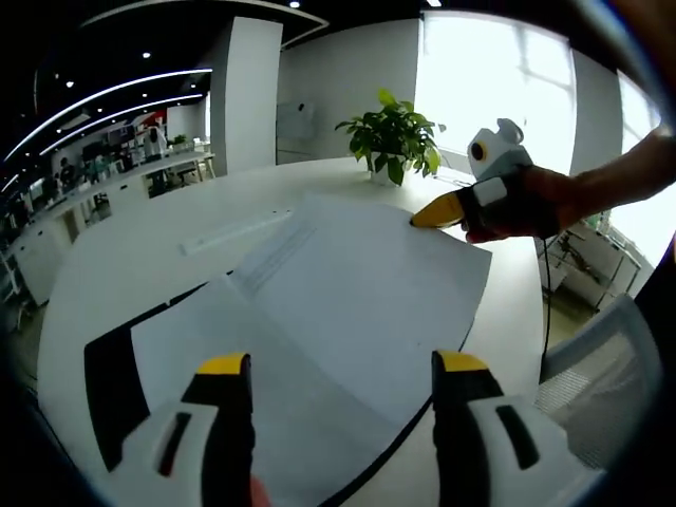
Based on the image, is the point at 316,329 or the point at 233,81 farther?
the point at 233,81

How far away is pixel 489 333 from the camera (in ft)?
0.783

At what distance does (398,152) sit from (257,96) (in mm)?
2465

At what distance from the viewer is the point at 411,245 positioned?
0.641 feet

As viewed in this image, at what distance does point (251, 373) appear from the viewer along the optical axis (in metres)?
0.181

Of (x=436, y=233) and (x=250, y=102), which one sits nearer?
(x=436, y=233)

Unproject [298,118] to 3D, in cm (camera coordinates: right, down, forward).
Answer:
(-63.1, -198.9, 282.8)

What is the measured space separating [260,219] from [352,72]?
9.246 feet

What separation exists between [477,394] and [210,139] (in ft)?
10.720

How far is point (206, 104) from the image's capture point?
4571 millimetres

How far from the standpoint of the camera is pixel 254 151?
251.1 cm

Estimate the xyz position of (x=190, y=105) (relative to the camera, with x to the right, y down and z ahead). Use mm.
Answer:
(-4460, -4398, 4356)

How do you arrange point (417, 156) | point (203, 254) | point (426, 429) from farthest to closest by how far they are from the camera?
point (417, 156), point (203, 254), point (426, 429)

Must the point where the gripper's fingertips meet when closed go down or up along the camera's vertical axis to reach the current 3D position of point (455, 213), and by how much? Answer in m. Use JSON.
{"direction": "up", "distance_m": 0.094}

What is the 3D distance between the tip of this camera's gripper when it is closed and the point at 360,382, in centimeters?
8.9

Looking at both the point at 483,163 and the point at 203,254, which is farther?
the point at 203,254

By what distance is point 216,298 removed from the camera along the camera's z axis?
257mm

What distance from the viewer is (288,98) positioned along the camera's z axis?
2.849 m

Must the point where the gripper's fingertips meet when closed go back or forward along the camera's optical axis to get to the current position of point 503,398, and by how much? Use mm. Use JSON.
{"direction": "back", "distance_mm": 65}

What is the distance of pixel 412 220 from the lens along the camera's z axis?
0.645 ft

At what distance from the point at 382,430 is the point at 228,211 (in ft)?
1.845

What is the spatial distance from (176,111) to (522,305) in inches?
304.88

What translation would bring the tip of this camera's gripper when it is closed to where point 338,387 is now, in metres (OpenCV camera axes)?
(-0.006, 0.063, 0.062)

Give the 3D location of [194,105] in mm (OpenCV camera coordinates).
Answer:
(-4350, -4414, 4443)

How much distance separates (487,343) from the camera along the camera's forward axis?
0.737ft

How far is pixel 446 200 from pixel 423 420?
0.669ft

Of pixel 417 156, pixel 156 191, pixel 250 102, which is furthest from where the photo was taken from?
pixel 156 191
